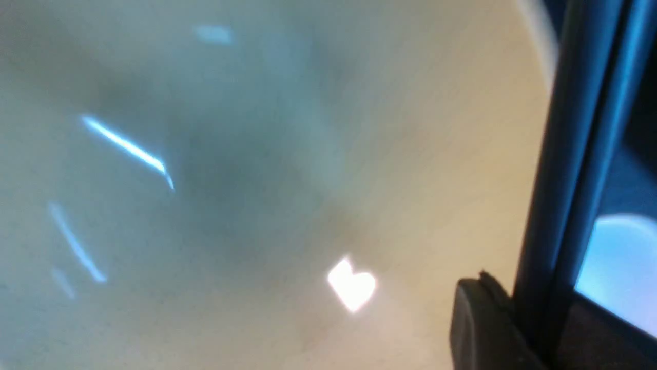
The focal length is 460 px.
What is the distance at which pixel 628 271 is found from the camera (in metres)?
0.261

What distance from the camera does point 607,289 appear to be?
0.268 meters

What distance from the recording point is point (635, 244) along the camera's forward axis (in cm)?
25.3

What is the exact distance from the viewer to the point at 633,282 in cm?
26.4

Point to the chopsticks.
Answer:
(569, 153)
